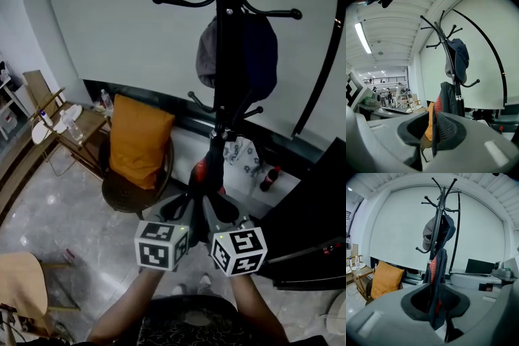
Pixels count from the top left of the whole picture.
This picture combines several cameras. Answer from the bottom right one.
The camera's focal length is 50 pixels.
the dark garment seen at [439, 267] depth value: 7 in.
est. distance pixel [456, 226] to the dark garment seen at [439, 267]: 30 in.
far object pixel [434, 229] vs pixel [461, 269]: Pixel [461, 269].
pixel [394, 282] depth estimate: 18 in.
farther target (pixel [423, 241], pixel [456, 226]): Pixel [456, 226].
